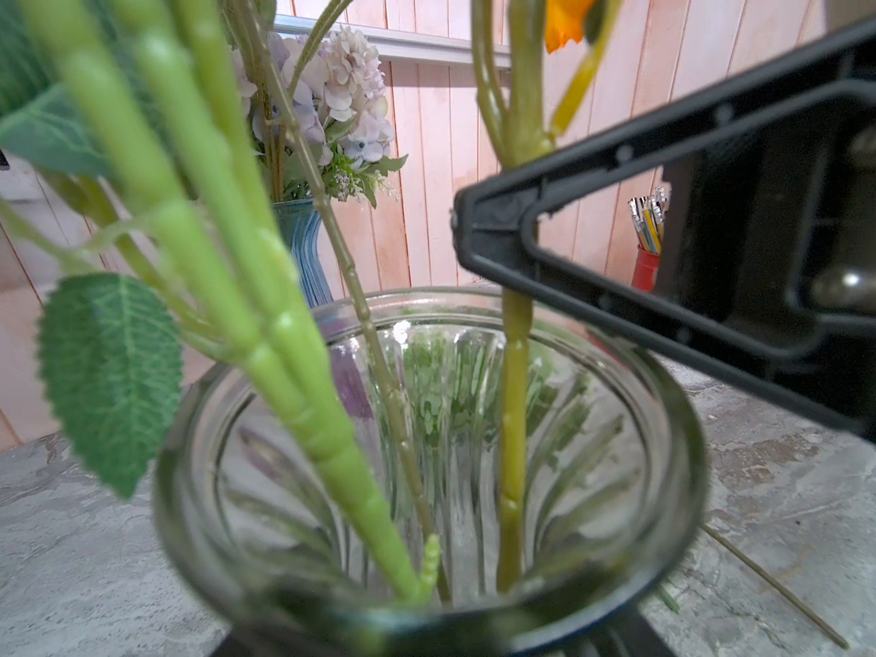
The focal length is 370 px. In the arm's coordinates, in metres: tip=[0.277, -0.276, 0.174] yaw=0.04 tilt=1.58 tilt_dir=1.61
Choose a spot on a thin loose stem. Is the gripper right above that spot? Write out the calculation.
Thin loose stem: pixel (774, 584)
Where the gripper would land: below the picture
Gap right in the picture ≈ 0.212 m
Gap up in the picture ≈ 0.085 m
Picture right, in the arm's axes = (cos(yaw), sin(yaw)) = (cos(0.04), sin(0.04)) = (0.999, 0.040)
Picture up, in the arm's axes = (-sin(yaw), cos(yaw)) = (-0.040, 0.999)
Move = gap right × picture right + gap up × picture up = 0.212 × (0.999, 0.040) + 0.085 × (-0.040, 0.999) = (0.208, 0.093) m
New position = tip + move = (0.277, -0.276) + (0.208, 0.093) = (0.485, -0.183) m
Distance to move = √(0.208² + 0.093²) = 0.228 m
Lined up (within 0.02 m)? 0.228 ≥ 0.02, so no
